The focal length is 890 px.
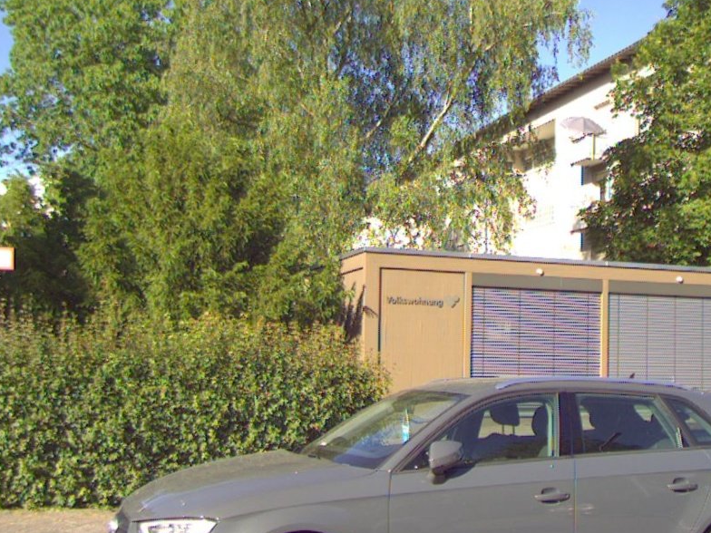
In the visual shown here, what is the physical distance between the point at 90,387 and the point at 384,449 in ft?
15.6

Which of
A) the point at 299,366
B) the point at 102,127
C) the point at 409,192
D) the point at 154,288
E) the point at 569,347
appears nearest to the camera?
the point at 299,366

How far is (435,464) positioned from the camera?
4531 millimetres

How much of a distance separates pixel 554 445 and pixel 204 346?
502cm

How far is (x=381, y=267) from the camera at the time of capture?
49.5 feet

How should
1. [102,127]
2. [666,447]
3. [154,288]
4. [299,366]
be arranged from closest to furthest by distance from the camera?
[666,447], [299,366], [154,288], [102,127]

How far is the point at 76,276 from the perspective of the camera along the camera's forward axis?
51.6 feet

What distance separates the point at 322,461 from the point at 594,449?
5.08 feet

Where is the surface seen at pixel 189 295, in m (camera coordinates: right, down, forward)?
(-2.57, 0.46, 13.93)

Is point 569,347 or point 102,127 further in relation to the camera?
point 102,127

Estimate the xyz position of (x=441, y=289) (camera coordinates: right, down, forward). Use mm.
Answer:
(1478, 403, 15424)

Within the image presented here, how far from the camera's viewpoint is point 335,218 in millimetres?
19850

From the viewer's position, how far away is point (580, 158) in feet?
124

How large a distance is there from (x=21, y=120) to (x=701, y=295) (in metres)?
30.4

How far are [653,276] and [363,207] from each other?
8.62 meters

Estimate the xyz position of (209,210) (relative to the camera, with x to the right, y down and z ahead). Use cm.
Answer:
(-234, -85, 1446)

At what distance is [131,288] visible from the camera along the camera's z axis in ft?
48.9

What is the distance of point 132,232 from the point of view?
1475 centimetres

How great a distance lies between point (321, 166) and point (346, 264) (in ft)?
14.1

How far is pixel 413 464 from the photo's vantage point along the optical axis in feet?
15.0

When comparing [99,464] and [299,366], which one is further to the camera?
[299,366]

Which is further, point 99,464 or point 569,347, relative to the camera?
point 569,347

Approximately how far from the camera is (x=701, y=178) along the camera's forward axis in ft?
93.3
